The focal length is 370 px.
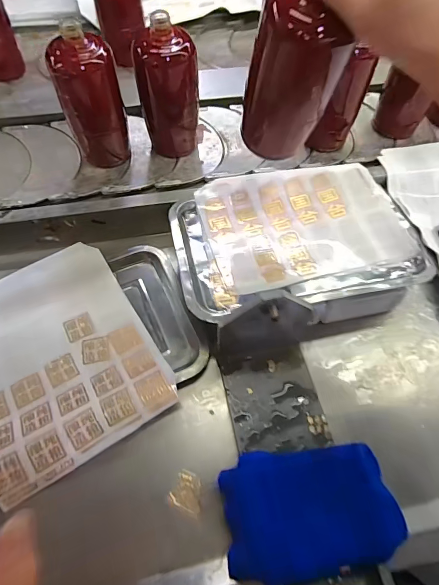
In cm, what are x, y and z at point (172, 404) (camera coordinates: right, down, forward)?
(-5.2, 12.2, 41.0)

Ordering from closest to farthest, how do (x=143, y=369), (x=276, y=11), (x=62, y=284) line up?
(x=276, y=11) < (x=143, y=369) < (x=62, y=284)

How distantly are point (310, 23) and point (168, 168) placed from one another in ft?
1.05

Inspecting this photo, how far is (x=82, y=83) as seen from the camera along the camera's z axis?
1.535 feet

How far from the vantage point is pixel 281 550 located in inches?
12.74

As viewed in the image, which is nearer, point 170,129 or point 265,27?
point 265,27

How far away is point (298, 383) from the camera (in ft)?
1.39

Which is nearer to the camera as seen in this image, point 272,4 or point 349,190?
point 272,4

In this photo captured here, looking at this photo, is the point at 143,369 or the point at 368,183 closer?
the point at 143,369

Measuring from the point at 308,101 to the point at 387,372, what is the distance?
1.039 ft

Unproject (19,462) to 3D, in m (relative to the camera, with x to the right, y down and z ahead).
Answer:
(-0.196, 0.167, 0.370)

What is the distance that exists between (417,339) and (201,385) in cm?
27.8

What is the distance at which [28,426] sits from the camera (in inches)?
15.47

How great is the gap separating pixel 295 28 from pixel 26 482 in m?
0.47

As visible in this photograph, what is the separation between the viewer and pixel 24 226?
1.723ft

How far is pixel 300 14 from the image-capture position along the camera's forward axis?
11.27 inches

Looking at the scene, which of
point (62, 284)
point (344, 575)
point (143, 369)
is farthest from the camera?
point (62, 284)

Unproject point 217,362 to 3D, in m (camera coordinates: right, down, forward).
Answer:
(-0.002, 0.083, 0.444)

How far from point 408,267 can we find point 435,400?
0.16m

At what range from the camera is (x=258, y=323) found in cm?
37.3

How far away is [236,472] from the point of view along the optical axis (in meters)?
0.35

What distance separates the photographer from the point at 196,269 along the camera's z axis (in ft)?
1.48

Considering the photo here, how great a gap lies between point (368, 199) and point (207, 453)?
388 millimetres
